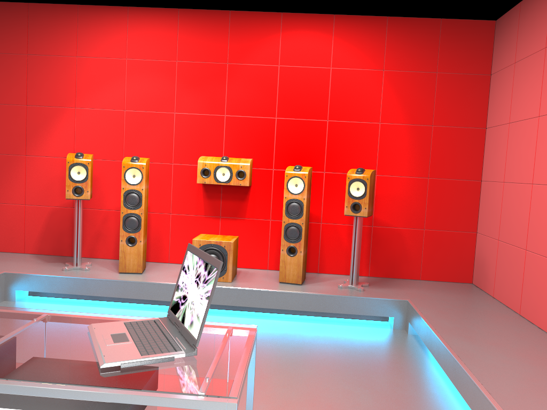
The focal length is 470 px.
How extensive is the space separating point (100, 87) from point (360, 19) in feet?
8.56

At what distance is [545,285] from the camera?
3273 mm

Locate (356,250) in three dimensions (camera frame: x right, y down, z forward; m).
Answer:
(0.73, 0.40, 4.14)

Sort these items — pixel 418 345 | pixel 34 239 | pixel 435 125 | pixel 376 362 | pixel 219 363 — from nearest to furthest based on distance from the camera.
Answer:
1. pixel 219 363
2. pixel 376 362
3. pixel 418 345
4. pixel 435 125
5. pixel 34 239

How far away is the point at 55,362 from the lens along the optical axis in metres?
1.32

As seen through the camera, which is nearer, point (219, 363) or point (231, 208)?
point (219, 363)

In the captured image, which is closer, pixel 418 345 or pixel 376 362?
pixel 376 362

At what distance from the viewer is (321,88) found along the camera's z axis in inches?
179

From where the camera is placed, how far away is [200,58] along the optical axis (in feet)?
15.1

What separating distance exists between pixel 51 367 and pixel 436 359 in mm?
2449

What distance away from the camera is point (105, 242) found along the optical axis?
4.79 metres

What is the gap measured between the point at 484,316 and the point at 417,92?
214 cm

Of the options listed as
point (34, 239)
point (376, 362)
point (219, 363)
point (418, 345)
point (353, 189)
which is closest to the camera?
point (219, 363)

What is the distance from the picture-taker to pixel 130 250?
421 centimetres

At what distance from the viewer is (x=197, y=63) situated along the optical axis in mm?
4602

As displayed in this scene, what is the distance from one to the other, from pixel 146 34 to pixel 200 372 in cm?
407

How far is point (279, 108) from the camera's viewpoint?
4.59 meters

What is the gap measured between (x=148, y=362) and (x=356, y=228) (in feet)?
9.95

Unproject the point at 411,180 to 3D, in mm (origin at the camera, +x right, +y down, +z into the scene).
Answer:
(1332, -234, 4570)

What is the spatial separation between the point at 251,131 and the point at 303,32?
3.47 feet

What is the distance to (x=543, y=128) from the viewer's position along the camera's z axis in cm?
342

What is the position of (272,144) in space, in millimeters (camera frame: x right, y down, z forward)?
(-13, -591, 4618)
